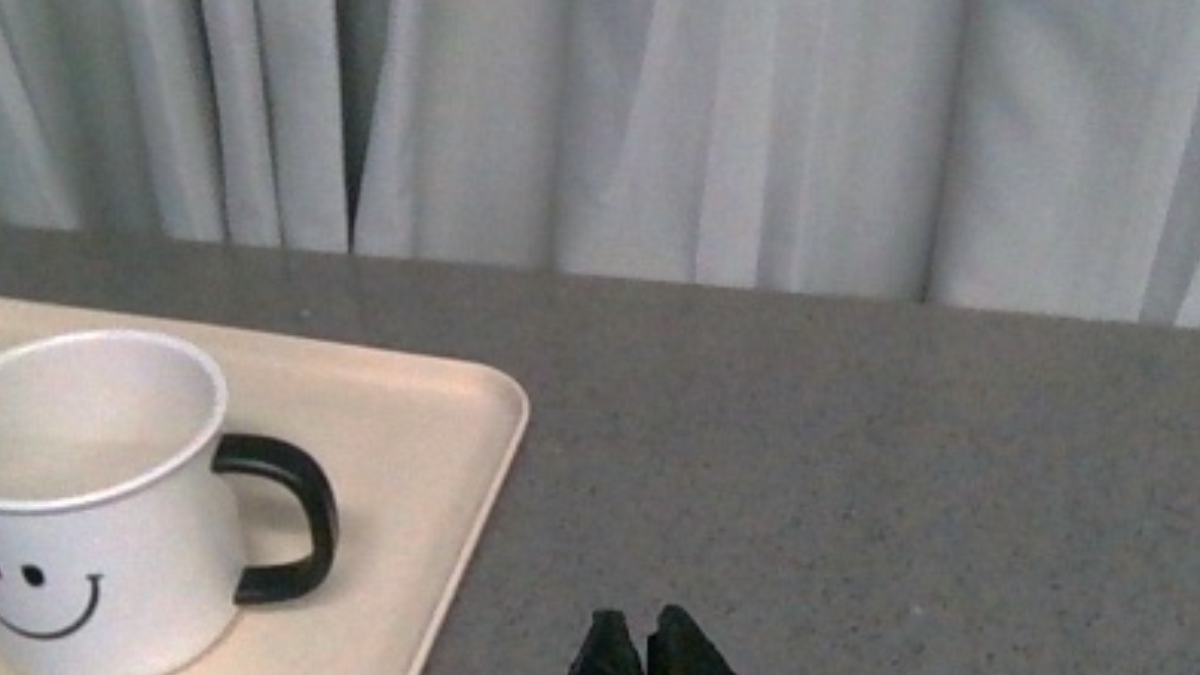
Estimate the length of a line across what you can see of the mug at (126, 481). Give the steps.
Actual span ≈ 12.1 cm
Opposite edges: (64, 336), (201, 656)
Span in pixels = sqrt((201 - 64)^2 + (656 - 336)^2) = 348 px
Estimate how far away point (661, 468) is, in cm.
50.6
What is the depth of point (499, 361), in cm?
57.6
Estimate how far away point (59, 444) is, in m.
0.432
